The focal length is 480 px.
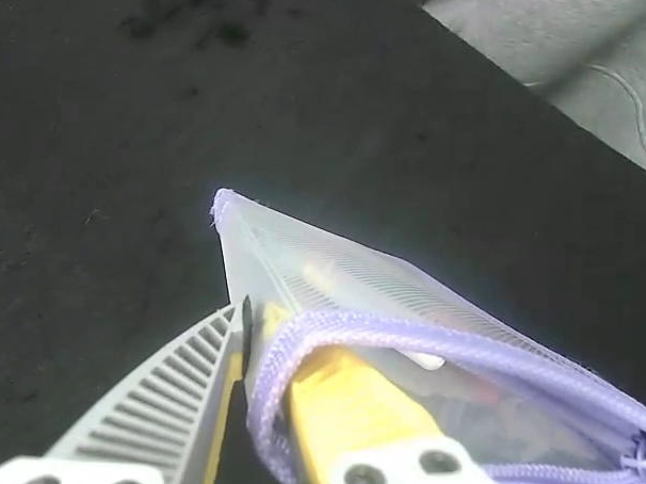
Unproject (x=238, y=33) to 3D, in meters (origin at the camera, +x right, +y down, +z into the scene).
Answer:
(-0.058, -0.142, 0.325)

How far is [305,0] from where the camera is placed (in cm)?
33.8

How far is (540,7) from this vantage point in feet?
1.465

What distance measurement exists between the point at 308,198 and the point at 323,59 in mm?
101

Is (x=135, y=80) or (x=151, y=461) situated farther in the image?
(x=135, y=80)

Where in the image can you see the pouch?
(382, 294)

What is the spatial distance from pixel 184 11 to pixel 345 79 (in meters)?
0.118

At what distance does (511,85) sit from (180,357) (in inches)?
12.61

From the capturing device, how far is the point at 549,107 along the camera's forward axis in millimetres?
346

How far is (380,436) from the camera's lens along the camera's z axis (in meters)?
0.086

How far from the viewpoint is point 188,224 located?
0.965 ft

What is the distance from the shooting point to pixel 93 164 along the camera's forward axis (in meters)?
0.294

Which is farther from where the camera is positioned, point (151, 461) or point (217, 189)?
point (217, 189)

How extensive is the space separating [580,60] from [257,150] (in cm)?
37.4

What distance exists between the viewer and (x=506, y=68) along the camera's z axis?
48.8 centimetres

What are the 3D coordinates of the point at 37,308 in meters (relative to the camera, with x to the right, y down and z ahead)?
(-0.163, 0.038, 0.273)

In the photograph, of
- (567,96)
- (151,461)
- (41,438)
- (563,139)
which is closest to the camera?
(151,461)

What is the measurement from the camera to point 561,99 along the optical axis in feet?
1.794
